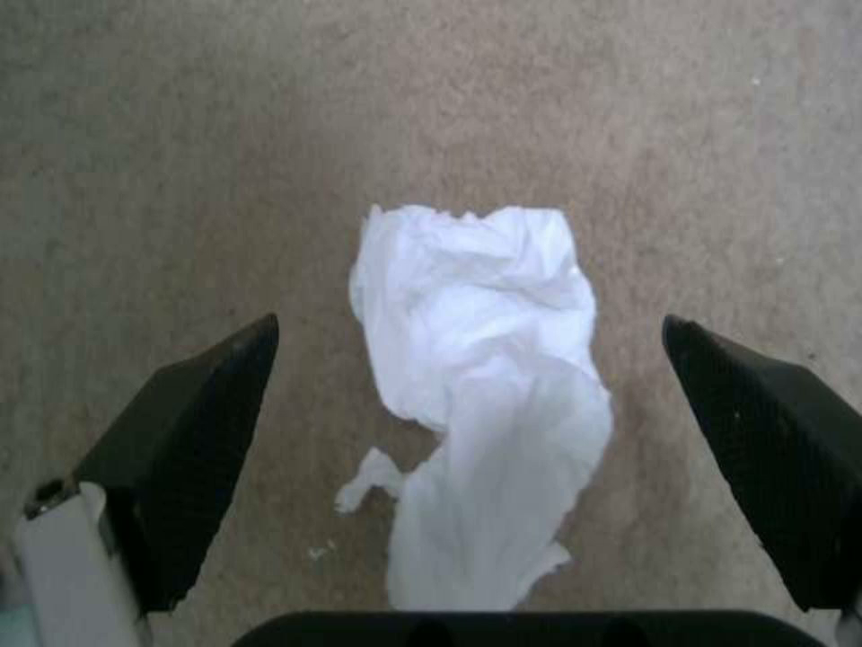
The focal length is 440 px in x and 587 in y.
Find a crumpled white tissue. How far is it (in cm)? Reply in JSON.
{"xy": [480, 376], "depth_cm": 12.2}
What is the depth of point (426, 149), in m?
0.166
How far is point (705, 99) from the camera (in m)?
0.187
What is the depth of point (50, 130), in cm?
14.8
